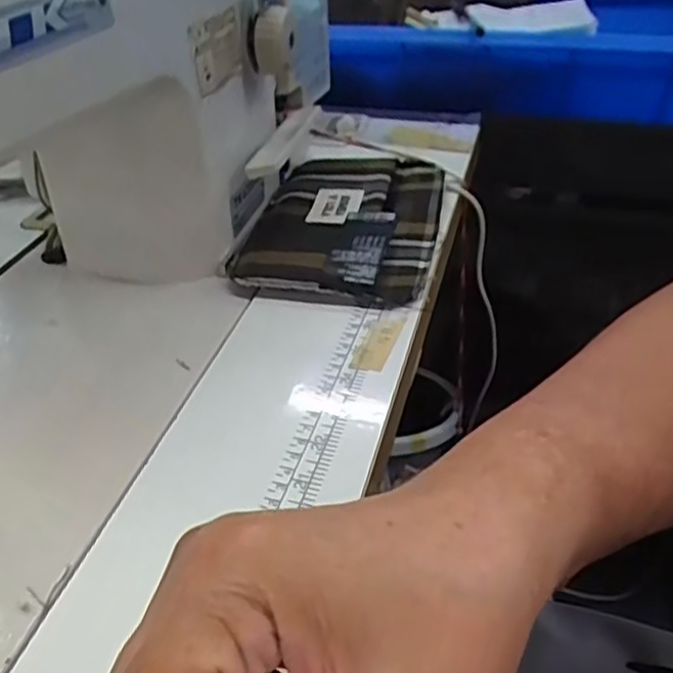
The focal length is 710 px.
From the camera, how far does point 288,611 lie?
0.471 ft

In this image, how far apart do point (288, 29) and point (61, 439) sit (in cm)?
28.6

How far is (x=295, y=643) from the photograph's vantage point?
0.472ft

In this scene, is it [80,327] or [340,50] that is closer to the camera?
[80,327]

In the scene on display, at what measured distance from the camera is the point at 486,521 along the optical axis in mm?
170

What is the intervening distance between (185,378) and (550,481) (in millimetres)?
246

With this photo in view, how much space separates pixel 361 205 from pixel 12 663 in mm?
362

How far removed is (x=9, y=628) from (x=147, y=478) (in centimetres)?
8.4

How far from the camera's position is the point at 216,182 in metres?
0.45

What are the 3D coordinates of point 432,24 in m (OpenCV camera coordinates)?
(0.097, -0.318, 0.718)

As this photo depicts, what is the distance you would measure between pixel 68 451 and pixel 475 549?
257 millimetres

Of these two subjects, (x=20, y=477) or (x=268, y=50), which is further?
(x=268, y=50)

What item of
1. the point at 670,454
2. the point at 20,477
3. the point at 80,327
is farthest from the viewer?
the point at 80,327

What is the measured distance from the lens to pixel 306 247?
18.48 inches

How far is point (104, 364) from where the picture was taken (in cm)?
40.7

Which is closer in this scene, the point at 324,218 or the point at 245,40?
the point at 245,40

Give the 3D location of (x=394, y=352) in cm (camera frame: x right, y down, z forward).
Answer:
(3.3, 0.9, 40.4)

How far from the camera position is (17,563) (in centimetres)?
29.7

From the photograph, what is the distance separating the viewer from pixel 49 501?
327 mm

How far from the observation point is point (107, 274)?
18.64 inches

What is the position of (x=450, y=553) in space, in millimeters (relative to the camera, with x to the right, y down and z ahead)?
(26, 49, 160)

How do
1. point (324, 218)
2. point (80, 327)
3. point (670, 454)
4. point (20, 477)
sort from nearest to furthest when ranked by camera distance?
point (670, 454) < point (20, 477) < point (80, 327) < point (324, 218)

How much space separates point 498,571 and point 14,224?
494 millimetres
